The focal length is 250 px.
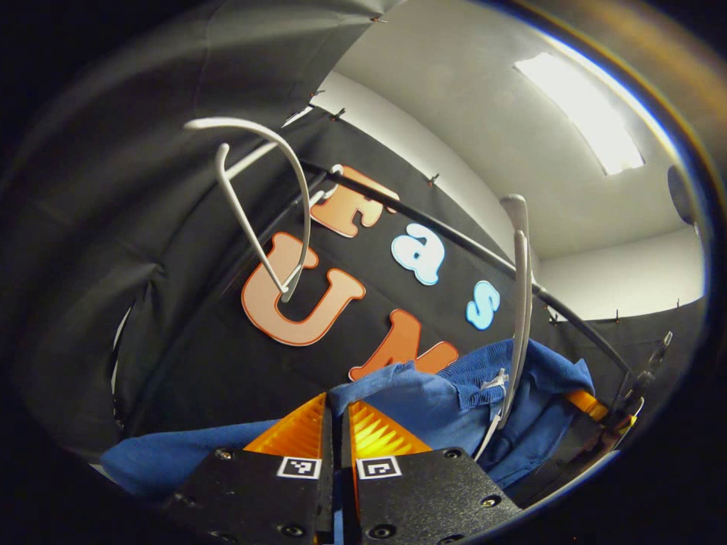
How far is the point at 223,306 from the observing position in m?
0.603

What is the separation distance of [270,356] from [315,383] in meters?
0.156

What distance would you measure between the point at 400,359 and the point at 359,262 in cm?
37.2

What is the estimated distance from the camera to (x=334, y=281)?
0.696 metres

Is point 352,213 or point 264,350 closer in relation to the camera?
point 264,350

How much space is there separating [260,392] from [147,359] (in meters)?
0.400

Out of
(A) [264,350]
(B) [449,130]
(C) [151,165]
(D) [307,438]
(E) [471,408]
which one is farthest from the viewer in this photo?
(B) [449,130]

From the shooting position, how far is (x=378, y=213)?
0.839m

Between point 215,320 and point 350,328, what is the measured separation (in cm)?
39.6

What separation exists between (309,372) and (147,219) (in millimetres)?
648

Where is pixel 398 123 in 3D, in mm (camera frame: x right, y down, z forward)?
(341, -1461, 1724)

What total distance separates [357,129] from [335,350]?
1.042 meters

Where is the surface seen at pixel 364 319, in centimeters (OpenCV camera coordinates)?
(0.5, 15.9, 70.6)

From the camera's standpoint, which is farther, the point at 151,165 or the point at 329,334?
the point at 329,334

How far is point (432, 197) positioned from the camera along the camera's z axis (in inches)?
39.77

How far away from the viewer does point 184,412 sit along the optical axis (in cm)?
47.5

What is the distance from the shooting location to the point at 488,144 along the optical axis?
1716 mm

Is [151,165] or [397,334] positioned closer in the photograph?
[151,165]

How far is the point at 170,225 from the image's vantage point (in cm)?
51.5

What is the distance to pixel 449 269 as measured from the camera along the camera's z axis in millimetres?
912

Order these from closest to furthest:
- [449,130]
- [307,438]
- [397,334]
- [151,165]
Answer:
[307,438]
[151,165]
[397,334]
[449,130]

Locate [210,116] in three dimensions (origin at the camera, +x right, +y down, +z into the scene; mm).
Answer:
(-354, -435, 376)

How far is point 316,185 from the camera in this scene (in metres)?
0.335
